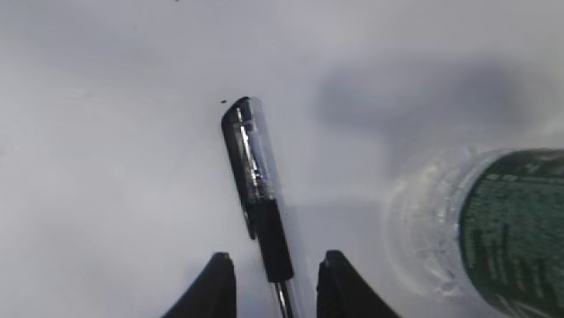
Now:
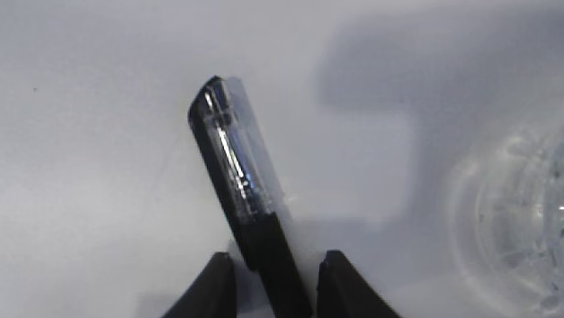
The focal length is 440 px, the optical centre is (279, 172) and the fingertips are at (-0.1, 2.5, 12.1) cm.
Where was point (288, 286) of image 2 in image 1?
[278, 253]
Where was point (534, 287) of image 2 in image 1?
[438, 275]
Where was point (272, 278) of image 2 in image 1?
[268, 246]
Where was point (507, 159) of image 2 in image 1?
[424, 182]
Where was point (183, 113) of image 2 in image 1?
[211, 122]
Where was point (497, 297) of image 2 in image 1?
[413, 280]
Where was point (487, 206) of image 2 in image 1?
[409, 214]
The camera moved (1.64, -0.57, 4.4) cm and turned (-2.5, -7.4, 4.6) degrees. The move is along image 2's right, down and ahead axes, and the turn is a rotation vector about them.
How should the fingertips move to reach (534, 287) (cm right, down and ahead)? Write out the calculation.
Match in image 1: (438, 275)
Lens distortion: small
Corrected for the turn = (438, 275) rotated by (2.5, 7.4, -4.6) degrees = (512, 244)
Shift in y = 244 - 287 = -43 px
Pixels from centre = 244 - 172 = 72 px
Depth = (focal length · move down - pixels from centre · move ahead) / shift = (440 · (-0.57) - 72 · 4.4) / (-43) = (-250.8 - 316.8) / (-43) = -567.6 / (-43) = 13.2 cm
Right of the camera = (x - centre x) · depth / focal length = (534 - 279) · 13.2 / 440 = 7.7 cm
Down from the camera = (y - centre y) · depth / focal length = (287 - 172) · 13.2 / 440 = 3.5 cm
Offset = (right, down, depth) - fingertips = (7.7, 3.5, 13.2) - (-0.1, 2.5, 12.1) = (7.8, 1.0, 1.1) cm
Would the fingertips close on that exact spot? no
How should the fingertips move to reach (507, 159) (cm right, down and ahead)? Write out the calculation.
Match in image 1: (424, 182)
Lens distortion: small
Corrected for the turn = (424, 182) rotated by (2.5, 7.4, -4.6) degrees = (490, 148)
Shift in x = 490 - 507 = -17 px
Pixels from centre = 490 - 279 = 211 px
Depth = (focal length · move right - pixels from centre · move ahead) / shift = (440 · 1.64 - 211 · 4.4) / (-17) = (721.6 - 928.4) / (-17) = -206.8 / (-17) = 12.2 cm
Right of the camera = (x - centre x) · depth / focal length = (507 - 279) · 12.2 / 440 = 6.3 cm
Down from the camera = (y - centre y) · depth / focal length = (159 - 172) · 12.2 / 440 = -0.4 cm
Offset = (right, down, depth) - fingertips = (6.3, -0.4, 12.2) - (-0.1, 2.5, 12.1) = (6.4, -2.9, 0.1) cm
Would the fingertips close on that exact spot? no
